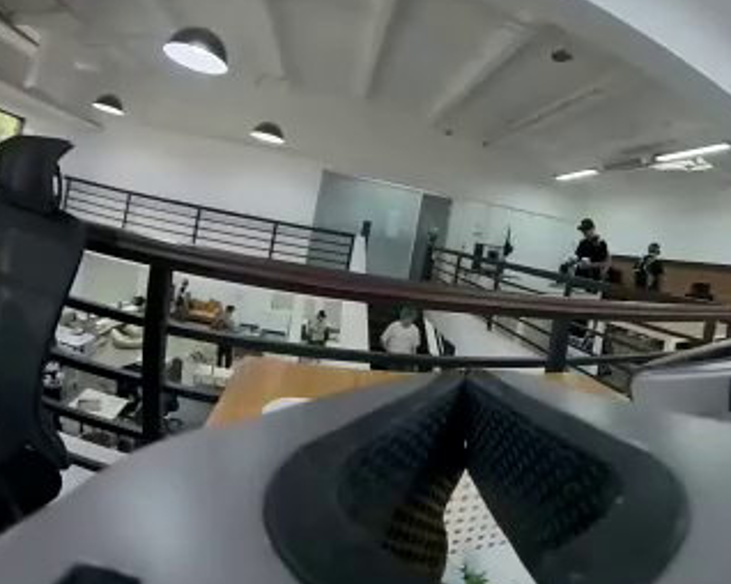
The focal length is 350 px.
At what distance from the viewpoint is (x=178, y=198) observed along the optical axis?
20.970ft

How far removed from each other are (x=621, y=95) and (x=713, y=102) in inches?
113.52

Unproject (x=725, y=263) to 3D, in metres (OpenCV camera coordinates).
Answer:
(5.141, -0.090, 3.360)

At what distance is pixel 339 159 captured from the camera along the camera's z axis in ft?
20.309

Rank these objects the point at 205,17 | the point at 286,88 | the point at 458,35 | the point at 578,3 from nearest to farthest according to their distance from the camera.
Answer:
the point at 578,3, the point at 458,35, the point at 205,17, the point at 286,88

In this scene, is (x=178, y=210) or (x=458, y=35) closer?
(x=458, y=35)

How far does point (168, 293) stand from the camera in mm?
1008

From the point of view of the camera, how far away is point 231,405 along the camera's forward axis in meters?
0.726

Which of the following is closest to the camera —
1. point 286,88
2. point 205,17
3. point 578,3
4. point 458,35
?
point 578,3

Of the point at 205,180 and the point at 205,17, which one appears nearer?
the point at 205,17

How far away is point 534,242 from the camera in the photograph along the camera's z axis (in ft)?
18.610

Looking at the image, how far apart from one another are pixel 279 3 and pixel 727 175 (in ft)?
23.031

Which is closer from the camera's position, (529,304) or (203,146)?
(529,304)

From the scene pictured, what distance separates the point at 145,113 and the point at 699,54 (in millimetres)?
7932

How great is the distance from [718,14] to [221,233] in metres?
7.475

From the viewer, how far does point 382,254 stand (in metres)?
6.849

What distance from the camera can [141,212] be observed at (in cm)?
636.0

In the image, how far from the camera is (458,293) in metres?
1.050

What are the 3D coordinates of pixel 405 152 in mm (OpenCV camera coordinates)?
(693, -2633, 6221)

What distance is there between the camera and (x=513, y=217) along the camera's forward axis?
586.7cm

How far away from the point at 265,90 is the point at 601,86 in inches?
223.42

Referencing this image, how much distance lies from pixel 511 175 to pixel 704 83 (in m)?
5.244

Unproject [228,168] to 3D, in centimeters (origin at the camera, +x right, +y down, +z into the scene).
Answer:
(-265.9, -218.5, 633.2)
